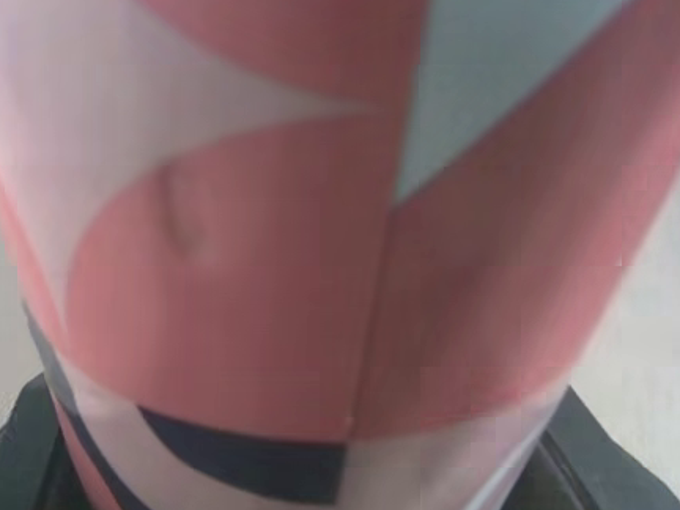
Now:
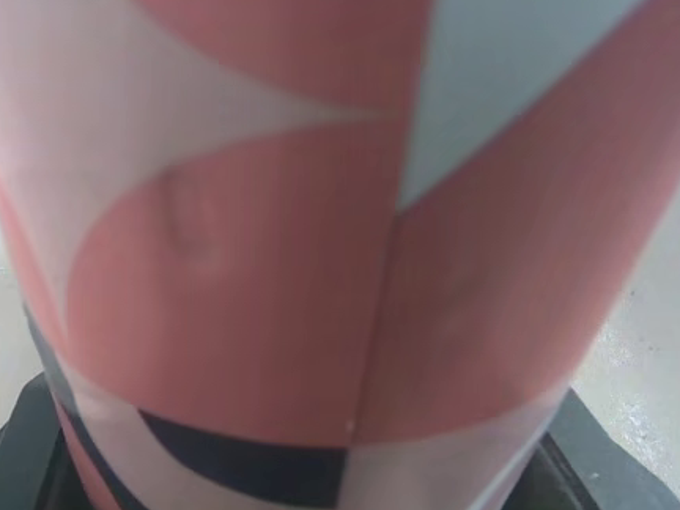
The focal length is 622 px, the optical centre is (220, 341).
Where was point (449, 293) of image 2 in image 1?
moved
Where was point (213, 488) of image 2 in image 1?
moved
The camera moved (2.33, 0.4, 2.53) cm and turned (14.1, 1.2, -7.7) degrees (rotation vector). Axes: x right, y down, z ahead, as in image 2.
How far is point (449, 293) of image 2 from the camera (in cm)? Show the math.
Match in image 1: it moved, so can't triangulate
Estimated depth ≈ 4.9 cm
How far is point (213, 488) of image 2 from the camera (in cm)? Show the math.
Match in image 1: it moved, so can't triangulate
Estimated depth ≈ 5.4 cm
